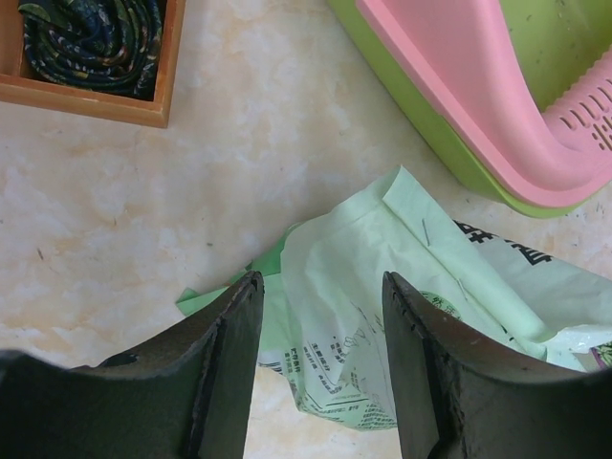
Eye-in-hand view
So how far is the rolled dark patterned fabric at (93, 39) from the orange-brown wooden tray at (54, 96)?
They're about 5cm apart.

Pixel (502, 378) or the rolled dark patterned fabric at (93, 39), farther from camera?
The rolled dark patterned fabric at (93, 39) is further away.

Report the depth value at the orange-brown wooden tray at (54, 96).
The camera is 28cm from the orange-brown wooden tray at (54, 96).

